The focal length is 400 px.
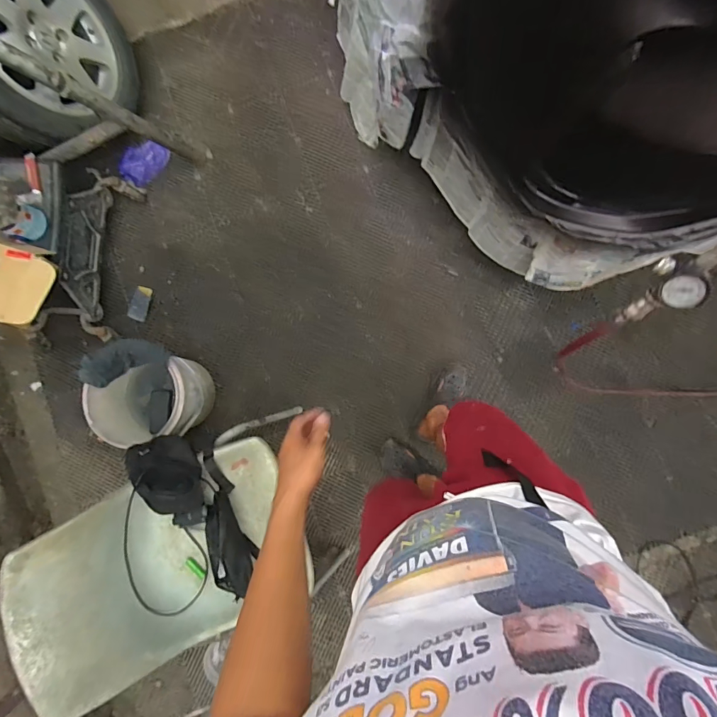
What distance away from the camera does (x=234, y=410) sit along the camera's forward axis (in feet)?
4.692

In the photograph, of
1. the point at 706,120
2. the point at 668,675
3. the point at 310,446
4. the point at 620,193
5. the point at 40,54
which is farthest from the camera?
the point at 40,54

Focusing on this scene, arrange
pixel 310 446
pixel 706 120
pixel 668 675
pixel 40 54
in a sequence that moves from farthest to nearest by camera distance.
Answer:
pixel 40 54, pixel 706 120, pixel 310 446, pixel 668 675

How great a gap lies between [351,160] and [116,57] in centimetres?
84.7

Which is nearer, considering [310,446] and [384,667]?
[384,667]

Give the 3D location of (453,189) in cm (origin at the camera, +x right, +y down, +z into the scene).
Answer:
(28.9, -51.7, 121.4)

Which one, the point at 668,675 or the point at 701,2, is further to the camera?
the point at 701,2

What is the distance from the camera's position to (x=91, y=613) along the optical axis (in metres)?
0.880

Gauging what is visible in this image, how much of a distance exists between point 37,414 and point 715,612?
2418mm

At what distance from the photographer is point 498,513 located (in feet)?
1.399

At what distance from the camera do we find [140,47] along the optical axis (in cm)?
148.6

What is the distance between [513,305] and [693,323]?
0.588m

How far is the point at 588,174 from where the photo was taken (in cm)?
82.6

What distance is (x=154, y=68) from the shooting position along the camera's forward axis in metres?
1.493

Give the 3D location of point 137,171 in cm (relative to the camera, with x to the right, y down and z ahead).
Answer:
(-79.1, -66.9, 142.8)

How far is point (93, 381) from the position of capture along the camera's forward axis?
3.722 ft

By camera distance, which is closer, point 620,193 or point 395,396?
point 620,193

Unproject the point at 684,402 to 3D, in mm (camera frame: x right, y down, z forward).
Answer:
(1111, 149, 1359)

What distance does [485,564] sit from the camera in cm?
33.6

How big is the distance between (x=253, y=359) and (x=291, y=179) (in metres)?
0.676

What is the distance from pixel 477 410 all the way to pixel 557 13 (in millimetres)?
748

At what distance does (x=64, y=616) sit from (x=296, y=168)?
1445 mm

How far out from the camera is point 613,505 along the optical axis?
4.516 ft
